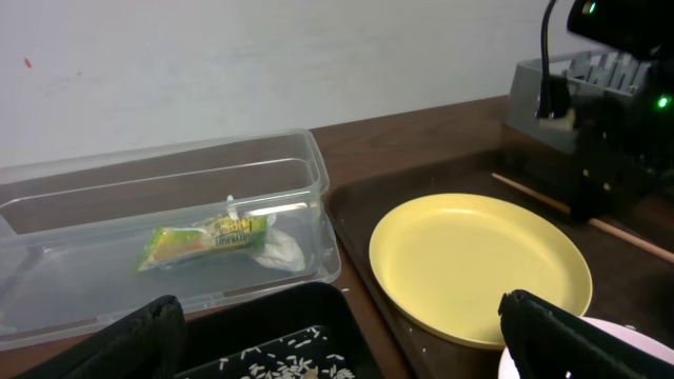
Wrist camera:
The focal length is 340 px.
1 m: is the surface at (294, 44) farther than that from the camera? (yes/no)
No
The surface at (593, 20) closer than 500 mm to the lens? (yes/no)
Yes
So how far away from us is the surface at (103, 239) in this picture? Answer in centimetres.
The depth is 37.4 cm.
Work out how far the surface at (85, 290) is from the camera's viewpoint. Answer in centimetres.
It's 31.9 cm away.
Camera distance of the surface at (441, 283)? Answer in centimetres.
Maybe 30.3 cm.
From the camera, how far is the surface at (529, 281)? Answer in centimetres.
Its depth is about 29.8 cm.
